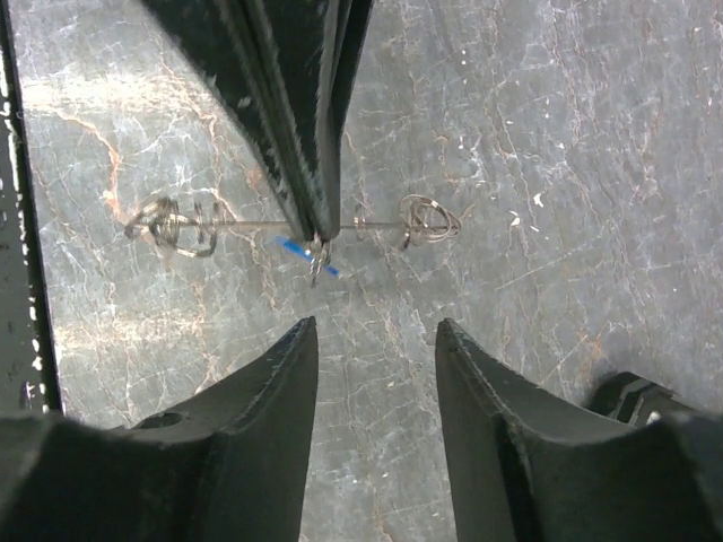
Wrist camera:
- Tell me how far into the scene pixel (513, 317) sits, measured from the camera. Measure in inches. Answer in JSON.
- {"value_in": 15.1}
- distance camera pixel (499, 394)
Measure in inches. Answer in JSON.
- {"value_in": 3.4}
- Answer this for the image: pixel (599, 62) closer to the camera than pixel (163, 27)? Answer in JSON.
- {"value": false}
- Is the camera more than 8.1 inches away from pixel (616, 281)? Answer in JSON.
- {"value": true}
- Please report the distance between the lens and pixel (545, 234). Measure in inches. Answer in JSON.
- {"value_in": 15.0}
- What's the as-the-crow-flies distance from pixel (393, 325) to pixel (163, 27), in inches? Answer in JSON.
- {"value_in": 11.5}
